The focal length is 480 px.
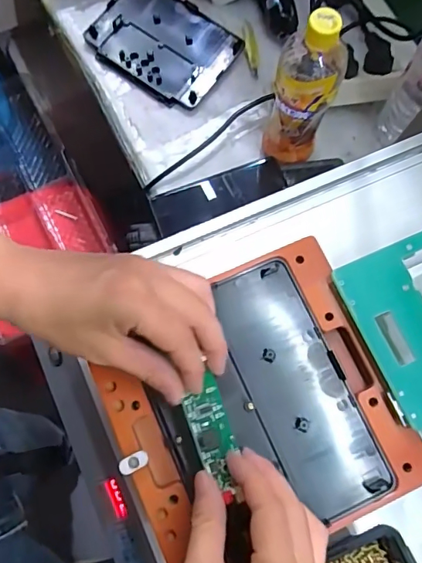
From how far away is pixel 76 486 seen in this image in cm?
123.7

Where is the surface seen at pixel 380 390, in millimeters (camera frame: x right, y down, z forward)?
(125, 81, 360)

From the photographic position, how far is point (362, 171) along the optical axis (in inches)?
18.58

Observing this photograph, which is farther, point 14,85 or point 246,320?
point 14,85

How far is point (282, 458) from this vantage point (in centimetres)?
35.3

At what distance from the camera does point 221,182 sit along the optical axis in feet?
1.955

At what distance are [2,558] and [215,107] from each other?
1.879 ft

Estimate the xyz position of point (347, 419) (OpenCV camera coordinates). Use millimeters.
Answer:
(99, 101, 353)

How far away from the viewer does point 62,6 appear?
68.2 centimetres

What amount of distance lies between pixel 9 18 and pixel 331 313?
84.0 centimetres

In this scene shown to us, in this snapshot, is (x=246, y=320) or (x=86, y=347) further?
(x=246, y=320)

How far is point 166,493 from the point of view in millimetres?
338

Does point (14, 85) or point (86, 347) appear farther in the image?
point (14, 85)

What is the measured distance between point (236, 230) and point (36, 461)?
32.8cm

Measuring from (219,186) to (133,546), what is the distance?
0.396 m

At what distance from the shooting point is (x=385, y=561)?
34.7 cm

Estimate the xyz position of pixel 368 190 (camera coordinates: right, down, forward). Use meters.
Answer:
(0.151, -0.088, 0.468)

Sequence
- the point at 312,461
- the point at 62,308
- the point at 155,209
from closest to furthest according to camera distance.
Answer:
the point at 62,308
the point at 312,461
the point at 155,209

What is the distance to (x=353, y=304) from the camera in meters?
0.364

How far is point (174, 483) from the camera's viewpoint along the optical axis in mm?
342

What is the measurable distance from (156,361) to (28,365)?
113.9cm

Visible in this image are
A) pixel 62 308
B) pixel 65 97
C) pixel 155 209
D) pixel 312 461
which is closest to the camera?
pixel 62 308

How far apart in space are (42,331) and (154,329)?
72 mm
